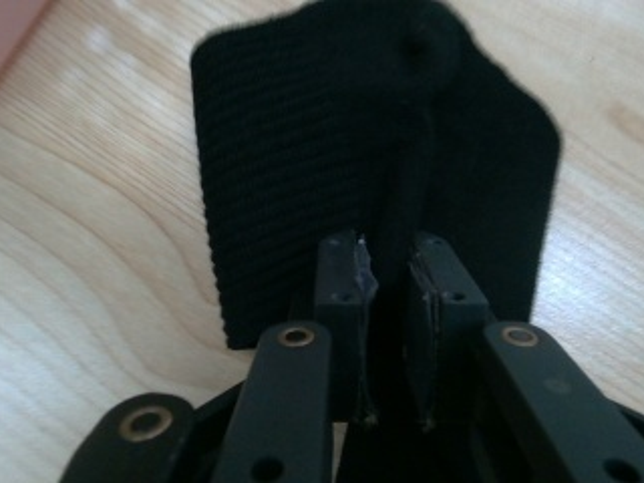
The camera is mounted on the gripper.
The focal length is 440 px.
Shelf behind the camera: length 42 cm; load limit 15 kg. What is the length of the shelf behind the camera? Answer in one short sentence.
The shelf behind the camera is 42 cm long.

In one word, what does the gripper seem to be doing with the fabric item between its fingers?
Grasping

Please tell me whether the surface at (441,47) or the surface at (600,25) is farther from the camera.
the surface at (600,25)

Which would the camera see as farther away: the surface at (1,266) or the surface at (524,200)?
the surface at (1,266)

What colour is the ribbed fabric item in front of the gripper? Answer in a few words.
Black or very dark

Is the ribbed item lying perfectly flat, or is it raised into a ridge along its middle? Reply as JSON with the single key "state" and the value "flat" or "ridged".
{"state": "ridged"}

Work out which of the black cloth at (318,159) and the table at (37,302) is closer to the camera.
the black cloth

